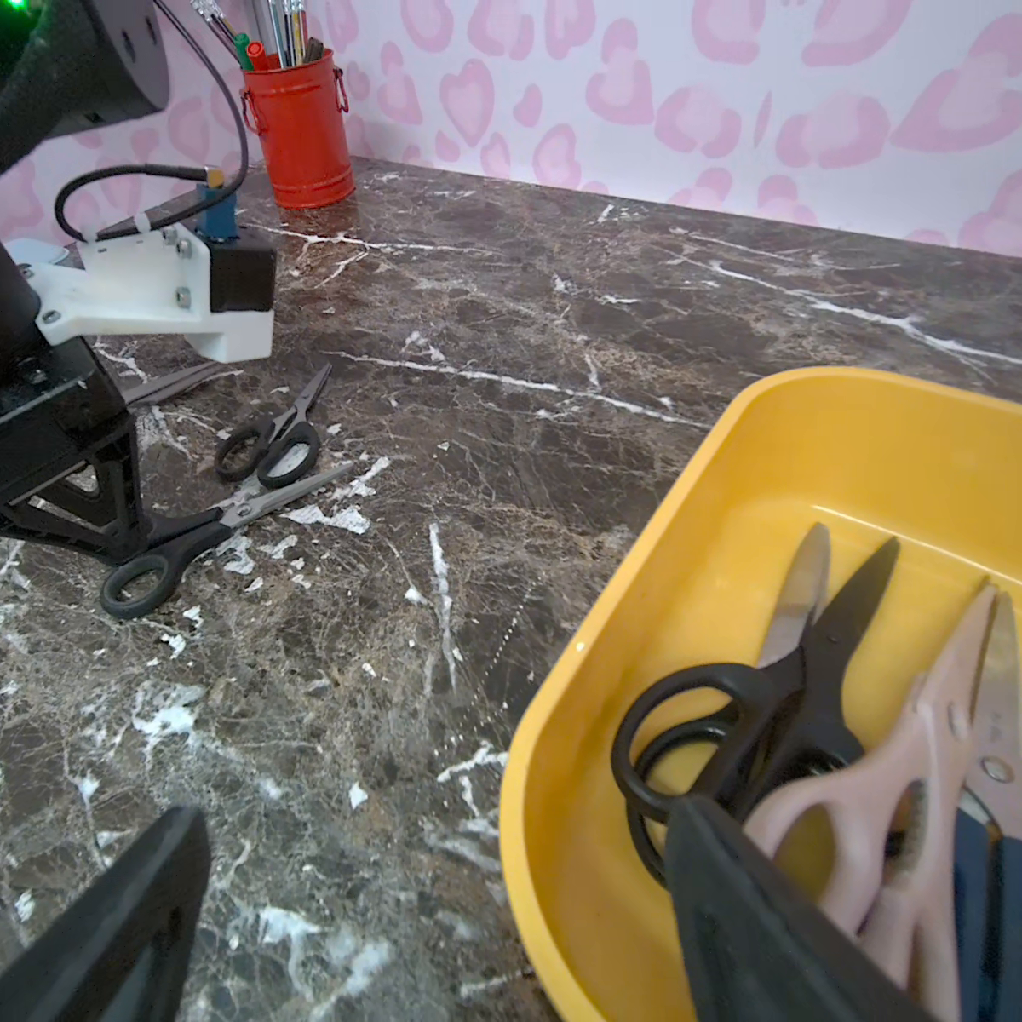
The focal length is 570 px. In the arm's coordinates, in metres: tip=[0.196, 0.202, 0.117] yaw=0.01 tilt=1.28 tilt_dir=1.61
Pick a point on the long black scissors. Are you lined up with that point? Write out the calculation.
Long black scissors: at (782, 736)
Where the gripper would land if lowered vertically: (468, 981)
Error right in the image ≈ 0.104 m
Error up in the image ≈ 0.052 m
Image right, in the arm's axes = (cos(yaw), sin(yaw)) = (cos(0.01), sin(0.01)) = (1.000, 0.010)
Image up, in the arm's axes = (-sin(yaw), cos(yaw)) = (-0.010, 1.000)
Move = error right * image right + error up * image up = 0.104 * (1.000, 0.010) + 0.052 * (-0.010, 1.000) = (0.103, 0.053) m
New position = tip + move = (0.196, 0.202) + (0.103, 0.053) = (0.299, 0.255) m
Length of the move = sqrt(0.103^2 + 0.053^2) = 0.116 m
Lined up (within 0.02 m)? 0.116 >= 0.02, so no
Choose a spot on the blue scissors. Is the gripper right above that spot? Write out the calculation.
Blue scissors: at (1003, 870)
Where the gripper would land if lowered vertically: (468, 981)
Error right in the image ≈ 0.152 m
Error up in the image ≈ 0.018 m
Image right, in the arm's axes = (cos(yaw), sin(yaw)) = (cos(0.01), sin(0.01)) = (1.000, 0.010)
Image up, in the arm's axes = (-sin(yaw), cos(yaw)) = (-0.010, 1.000)
Move = error right * image right + error up * image up = 0.152 * (1.000, 0.010) + 0.018 * (-0.010, 1.000) = (0.152, 0.020) m
New position = tip + move = (0.196, 0.202) + (0.152, 0.020) = (0.348, 0.222) m
Length of the move = sqrt(0.152^2 + 0.020^2) = 0.153 m
Lined up (within 0.02 m)? 0.153 >= 0.02, so no
